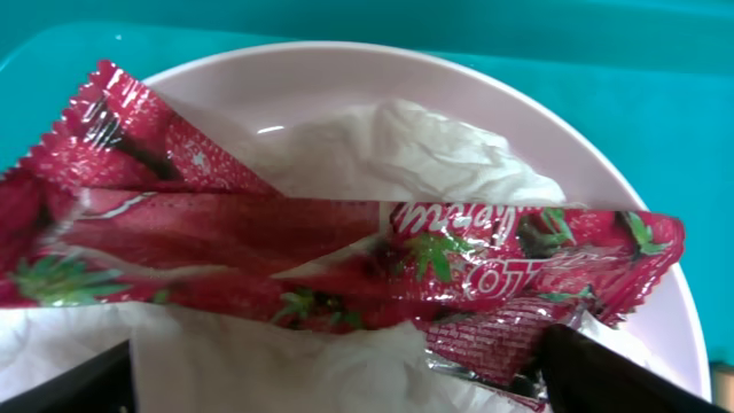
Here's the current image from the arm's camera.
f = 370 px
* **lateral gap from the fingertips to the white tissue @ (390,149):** 0.7 cm right.
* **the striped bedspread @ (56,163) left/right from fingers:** Not visible.
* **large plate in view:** Yes.
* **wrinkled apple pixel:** Not in this picture.
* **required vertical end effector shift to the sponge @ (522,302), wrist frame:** Sponge not visible.
